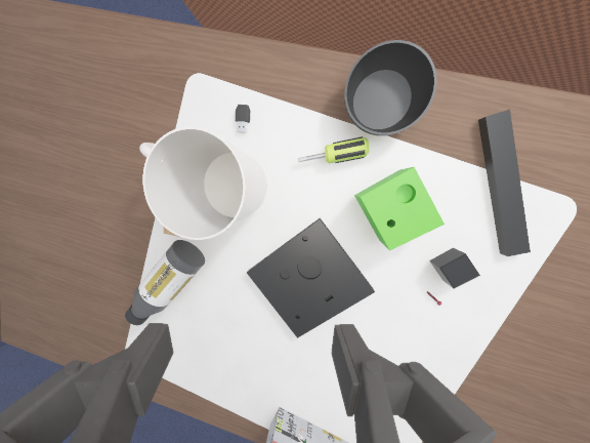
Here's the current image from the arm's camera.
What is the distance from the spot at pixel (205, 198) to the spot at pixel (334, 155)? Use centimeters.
16.7 centimeters
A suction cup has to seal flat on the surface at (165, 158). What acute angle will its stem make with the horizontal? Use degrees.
3°
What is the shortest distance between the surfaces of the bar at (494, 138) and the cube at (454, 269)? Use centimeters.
3.6 centimeters
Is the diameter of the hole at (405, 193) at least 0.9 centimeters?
yes
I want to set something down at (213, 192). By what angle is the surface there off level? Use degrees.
0°
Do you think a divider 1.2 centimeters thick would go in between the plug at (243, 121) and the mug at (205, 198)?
yes
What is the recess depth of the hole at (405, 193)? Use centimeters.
1.0 centimeters
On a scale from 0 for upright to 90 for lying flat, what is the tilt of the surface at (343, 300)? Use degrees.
90°
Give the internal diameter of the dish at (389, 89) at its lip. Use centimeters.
7.8 centimeters
